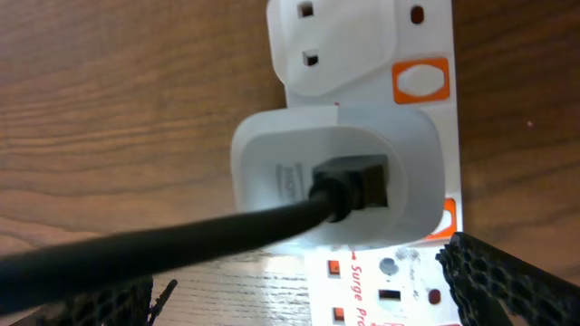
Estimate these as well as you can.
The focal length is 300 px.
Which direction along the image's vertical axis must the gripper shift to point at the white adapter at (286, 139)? Up.
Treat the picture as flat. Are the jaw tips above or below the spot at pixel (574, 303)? Above.
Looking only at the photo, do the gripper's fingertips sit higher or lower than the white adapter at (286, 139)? Lower.
